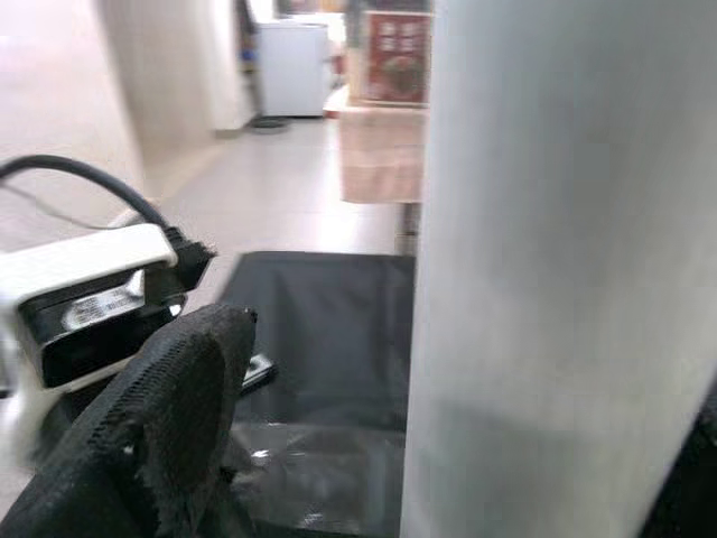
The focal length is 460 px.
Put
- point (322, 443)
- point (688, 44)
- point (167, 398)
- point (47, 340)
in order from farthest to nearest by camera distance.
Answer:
point (322, 443)
point (47, 340)
point (167, 398)
point (688, 44)

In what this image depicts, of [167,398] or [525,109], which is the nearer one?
[525,109]

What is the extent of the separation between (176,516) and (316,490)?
231 millimetres

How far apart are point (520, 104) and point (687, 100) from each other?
0.011 m

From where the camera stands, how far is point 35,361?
12.2 centimetres

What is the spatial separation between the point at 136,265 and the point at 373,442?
0.220 meters

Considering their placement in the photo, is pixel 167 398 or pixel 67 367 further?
pixel 67 367

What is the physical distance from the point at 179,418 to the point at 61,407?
0.321ft

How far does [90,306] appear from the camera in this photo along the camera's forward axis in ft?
0.411

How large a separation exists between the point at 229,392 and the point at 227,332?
0.42 inches

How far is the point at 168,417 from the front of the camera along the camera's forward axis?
0.064 meters

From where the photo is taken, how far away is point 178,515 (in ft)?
0.214

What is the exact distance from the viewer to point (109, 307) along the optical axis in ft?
0.419

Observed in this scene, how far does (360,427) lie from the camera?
0.313 m

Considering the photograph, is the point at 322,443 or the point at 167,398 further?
the point at 322,443

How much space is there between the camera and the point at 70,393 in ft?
0.452

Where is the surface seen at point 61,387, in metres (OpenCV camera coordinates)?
(-0.087, 0.036, 0.133)

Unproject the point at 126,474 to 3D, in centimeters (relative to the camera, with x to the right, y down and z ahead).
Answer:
(-2.9, 2.7, 5.7)

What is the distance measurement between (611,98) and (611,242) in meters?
0.011

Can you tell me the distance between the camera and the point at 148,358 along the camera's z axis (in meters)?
0.071

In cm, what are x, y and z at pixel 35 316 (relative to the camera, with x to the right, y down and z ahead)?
(-8.5, 1.4, 11.9)

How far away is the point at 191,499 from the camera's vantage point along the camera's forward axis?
0.224ft

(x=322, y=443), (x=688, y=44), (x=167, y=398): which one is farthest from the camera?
(x=322, y=443)
